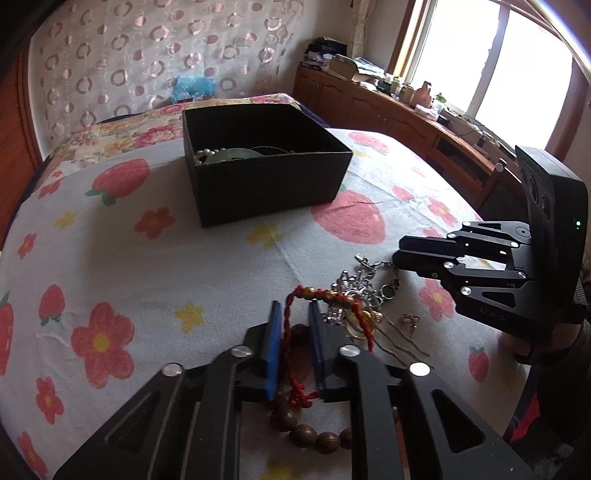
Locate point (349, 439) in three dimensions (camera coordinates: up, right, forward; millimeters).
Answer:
(-99, 28, 86)

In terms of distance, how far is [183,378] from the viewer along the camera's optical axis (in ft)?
0.197

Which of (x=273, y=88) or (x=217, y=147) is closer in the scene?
(x=217, y=147)

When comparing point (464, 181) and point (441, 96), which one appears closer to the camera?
point (464, 181)

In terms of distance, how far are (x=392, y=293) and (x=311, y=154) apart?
0.121 meters

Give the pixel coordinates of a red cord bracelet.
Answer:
[325, 297]

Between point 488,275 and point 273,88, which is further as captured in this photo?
point 273,88

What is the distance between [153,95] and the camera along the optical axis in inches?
49.86

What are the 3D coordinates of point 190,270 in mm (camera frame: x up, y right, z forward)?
(-13, -71, 143)

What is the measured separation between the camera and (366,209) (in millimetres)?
224

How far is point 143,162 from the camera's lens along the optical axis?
0.209m

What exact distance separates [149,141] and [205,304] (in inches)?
38.21

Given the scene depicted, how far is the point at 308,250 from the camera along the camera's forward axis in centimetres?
17.5

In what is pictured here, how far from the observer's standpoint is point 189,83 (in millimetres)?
1349

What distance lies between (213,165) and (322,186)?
0.327 ft

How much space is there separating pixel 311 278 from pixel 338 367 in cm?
9.1

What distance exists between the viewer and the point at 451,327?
154mm

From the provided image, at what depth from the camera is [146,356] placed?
0.101 m
